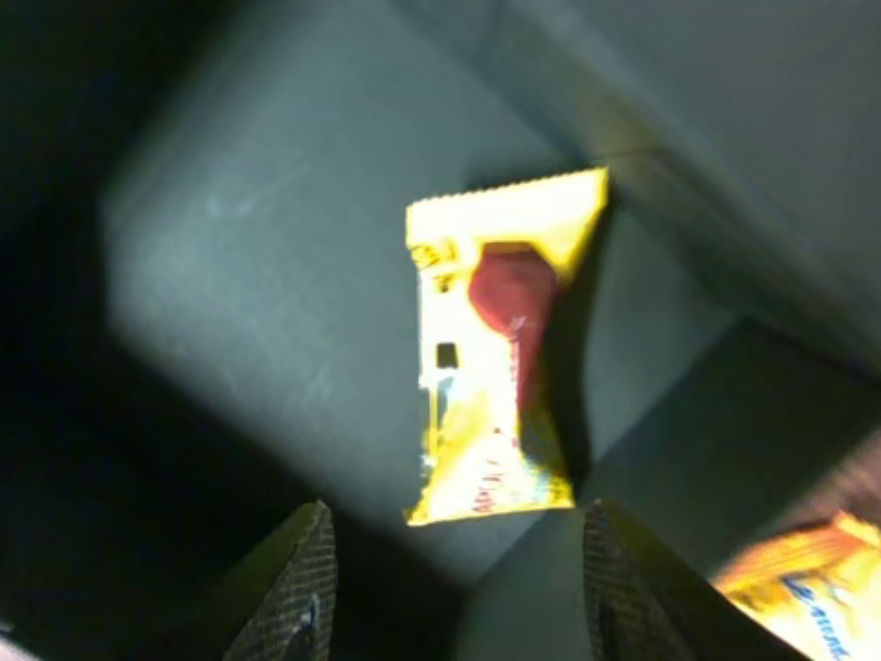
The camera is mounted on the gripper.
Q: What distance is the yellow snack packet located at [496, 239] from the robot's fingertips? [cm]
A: Roughly 9.8 centimeters
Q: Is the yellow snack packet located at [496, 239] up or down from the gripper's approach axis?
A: Up
